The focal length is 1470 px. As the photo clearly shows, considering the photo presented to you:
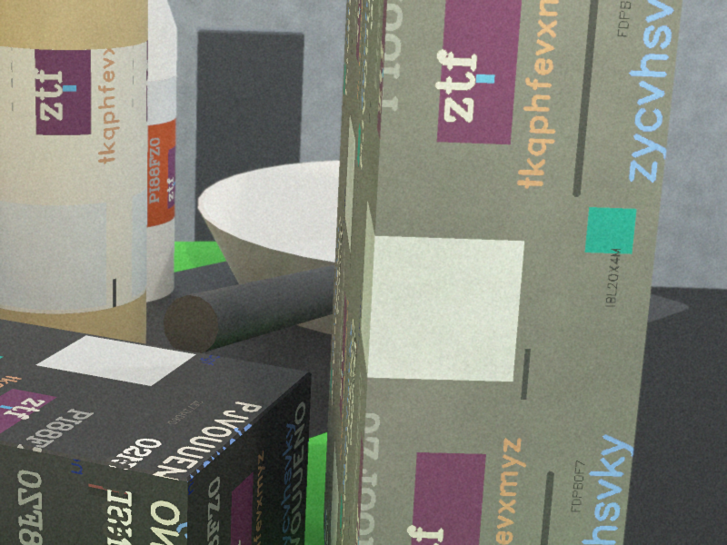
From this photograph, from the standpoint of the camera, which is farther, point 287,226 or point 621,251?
point 287,226

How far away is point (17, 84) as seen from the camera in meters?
0.58

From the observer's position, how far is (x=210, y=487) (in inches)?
16.57

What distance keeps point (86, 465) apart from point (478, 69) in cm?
18.7

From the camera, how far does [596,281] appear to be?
303 mm

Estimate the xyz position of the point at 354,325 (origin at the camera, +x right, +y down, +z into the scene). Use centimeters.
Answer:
(-0.2, 1.3, 36.2)

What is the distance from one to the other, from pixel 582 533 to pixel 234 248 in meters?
0.43

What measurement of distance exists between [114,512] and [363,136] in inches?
5.51

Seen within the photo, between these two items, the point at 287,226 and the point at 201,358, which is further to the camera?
the point at 287,226

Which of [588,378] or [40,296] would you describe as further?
[40,296]

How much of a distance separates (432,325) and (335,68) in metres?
3.62

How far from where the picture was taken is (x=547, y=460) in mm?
314

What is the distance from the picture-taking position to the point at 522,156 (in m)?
0.29

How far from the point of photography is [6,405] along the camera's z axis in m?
0.45

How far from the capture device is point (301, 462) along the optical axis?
493 millimetres

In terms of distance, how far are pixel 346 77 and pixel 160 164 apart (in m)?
0.31

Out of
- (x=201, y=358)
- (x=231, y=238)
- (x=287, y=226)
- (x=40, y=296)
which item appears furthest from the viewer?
(x=287, y=226)

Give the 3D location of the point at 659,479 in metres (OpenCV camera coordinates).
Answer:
(0.574, 0.401, 2.846)

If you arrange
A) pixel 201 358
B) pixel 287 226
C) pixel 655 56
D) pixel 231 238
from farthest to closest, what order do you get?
pixel 287 226
pixel 231 238
pixel 201 358
pixel 655 56

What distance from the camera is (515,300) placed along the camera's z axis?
0.996 feet

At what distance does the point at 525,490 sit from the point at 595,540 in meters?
0.02

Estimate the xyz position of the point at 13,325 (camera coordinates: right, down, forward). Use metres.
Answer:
(-0.124, 0.019, 0.520)

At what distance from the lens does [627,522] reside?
2.66m
